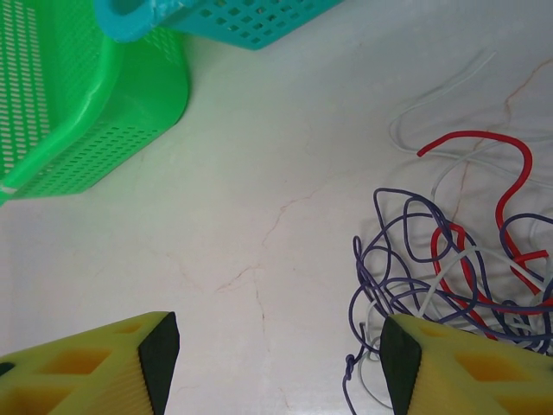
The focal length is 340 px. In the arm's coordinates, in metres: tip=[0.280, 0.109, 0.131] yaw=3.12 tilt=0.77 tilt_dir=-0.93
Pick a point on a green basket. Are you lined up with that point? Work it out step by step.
Green basket: at (87, 98)
Going straight down, the gripper lands at: (384, 287)
Gap right in the picture ≈ -0.143 m
Gap up in the picture ≈ 0.109 m
Picture right, in the arm's axes = (cos(yaw), sin(yaw)) = (cos(3.12), sin(3.12)) = (-1.000, 0.022)
Picture up, in the arm's axes = (-sin(yaw), cos(yaw)) = (-0.022, -1.000)
Move = gap right × picture right + gap up × picture up = -0.143 × (-1.000, 0.022) + 0.109 × (-0.022, -1.000) = (0.141, -0.112) m
New position = tip + move = (0.280, 0.109) + (0.141, -0.112) = (0.421, -0.003) m
Distance to move = √(0.141² + (-0.112)²) = 0.180 m
Lined up (within 0.02 m)? 0.180 ≥ 0.02, so no
